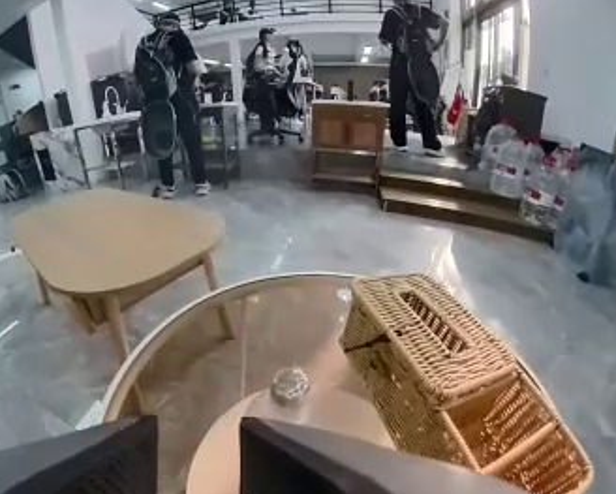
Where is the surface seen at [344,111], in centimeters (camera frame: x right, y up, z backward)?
(35.1, 112.8, -243.4)

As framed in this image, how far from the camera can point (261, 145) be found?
10.376 feet

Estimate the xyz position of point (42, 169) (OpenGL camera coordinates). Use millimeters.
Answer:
(-3363, 1194, -2634)

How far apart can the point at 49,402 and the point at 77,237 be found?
1.931 ft

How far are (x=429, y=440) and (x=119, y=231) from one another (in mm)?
825

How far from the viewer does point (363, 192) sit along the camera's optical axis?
110.74 inches

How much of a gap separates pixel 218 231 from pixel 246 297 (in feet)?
0.86

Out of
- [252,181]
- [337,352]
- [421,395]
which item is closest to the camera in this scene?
[421,395]

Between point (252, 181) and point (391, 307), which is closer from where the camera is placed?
point (391, 307)

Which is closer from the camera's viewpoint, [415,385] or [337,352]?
[415,385]

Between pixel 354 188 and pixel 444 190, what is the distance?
2.615 ft

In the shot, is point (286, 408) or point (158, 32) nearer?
point (286, 408)

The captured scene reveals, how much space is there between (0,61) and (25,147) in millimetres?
2932

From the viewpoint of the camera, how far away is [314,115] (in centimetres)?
247.7

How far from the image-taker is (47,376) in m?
0.66

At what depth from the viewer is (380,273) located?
1579 millimetres

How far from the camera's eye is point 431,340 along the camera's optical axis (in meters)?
0.31

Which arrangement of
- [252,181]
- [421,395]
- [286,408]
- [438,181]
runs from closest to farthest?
[286,408] → [421,395] → [438,181] → [252,181]

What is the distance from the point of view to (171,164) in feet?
7.84

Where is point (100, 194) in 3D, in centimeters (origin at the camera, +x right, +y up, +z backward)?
(-88.2, 26.5, -101.9)

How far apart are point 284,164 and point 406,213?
1.36m

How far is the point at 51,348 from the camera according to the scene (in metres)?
0.77

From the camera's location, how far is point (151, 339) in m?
0.37
